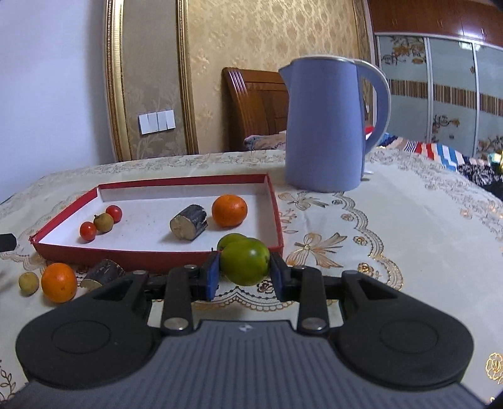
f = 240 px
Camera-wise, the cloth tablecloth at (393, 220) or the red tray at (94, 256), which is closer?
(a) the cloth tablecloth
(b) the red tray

(b)

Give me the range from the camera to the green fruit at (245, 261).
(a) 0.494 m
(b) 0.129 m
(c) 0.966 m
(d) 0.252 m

(b)

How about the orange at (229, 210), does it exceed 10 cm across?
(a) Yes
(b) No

(b)

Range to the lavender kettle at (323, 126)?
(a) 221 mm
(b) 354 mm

(b)

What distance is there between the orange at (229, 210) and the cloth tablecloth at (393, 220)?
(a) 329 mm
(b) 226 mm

(b)

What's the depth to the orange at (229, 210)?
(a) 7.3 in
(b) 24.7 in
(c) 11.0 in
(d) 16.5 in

(c)

